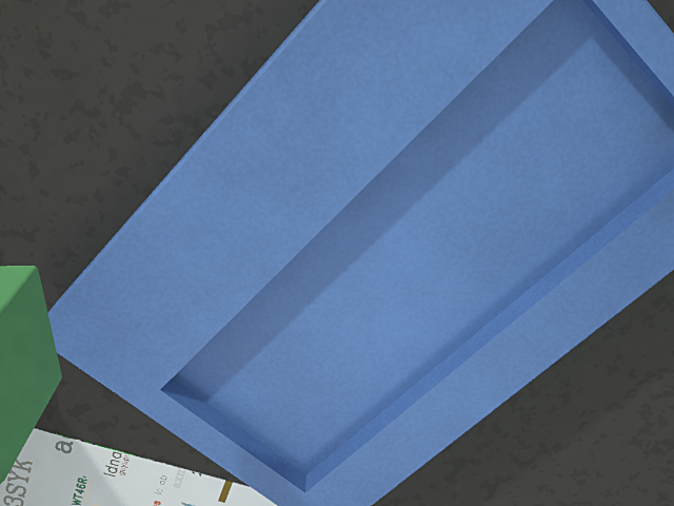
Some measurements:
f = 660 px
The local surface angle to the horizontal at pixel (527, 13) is 0°.
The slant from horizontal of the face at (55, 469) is 0°.
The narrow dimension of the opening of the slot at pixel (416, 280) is 4 centimeters.
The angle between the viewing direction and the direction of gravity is 24°.
